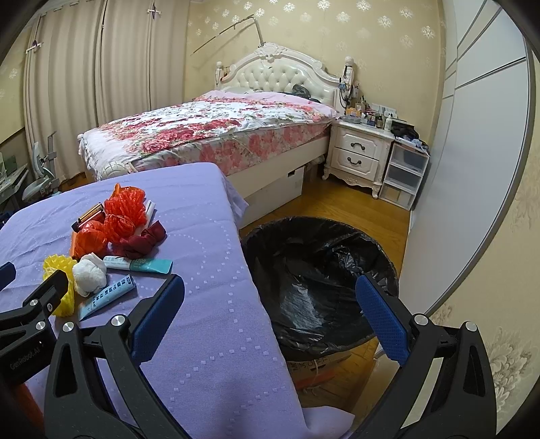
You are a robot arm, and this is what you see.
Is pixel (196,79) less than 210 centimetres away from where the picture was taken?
No.
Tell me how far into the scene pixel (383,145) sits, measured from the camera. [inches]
54.7 inches.
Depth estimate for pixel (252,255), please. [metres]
0.359 metres.
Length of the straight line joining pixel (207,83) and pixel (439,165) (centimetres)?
316.1 centimetres.
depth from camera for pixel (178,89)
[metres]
2.533 metres.
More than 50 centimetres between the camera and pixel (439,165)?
Yes.
